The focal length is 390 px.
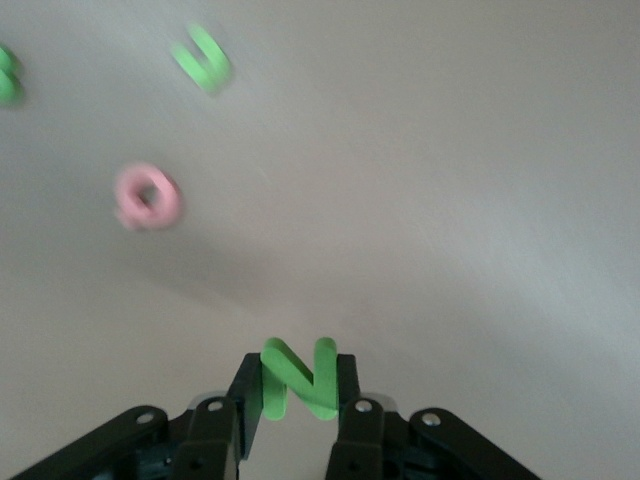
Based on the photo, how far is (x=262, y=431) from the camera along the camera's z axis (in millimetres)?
262

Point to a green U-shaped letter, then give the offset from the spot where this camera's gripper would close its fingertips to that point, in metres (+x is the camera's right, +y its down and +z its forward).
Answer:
(215, 74), offset (-0.052, -0.160, 0.058)

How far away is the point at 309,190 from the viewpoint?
23.6cm

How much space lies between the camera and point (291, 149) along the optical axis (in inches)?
9.11

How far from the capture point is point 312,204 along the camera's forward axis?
237mm

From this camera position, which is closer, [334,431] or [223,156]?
[223,156]

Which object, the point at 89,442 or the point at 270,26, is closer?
the point at 89,442

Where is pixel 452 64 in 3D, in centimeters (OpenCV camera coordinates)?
(7.5, -10.5, 22.5)

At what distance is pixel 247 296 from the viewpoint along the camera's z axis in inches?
9.69

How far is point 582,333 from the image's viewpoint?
0.254m

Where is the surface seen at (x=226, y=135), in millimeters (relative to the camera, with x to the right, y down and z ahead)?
(-57, -65, 229)

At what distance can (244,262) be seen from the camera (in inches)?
9.54

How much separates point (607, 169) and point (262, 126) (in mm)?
212

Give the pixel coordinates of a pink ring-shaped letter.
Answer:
(147, 196)

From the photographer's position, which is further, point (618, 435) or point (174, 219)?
point (618, 435)

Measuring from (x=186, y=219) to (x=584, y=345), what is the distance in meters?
0.271

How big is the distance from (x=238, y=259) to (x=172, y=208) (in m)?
0.049

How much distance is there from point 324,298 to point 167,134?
0.452 feet

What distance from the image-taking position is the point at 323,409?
15.2 cm
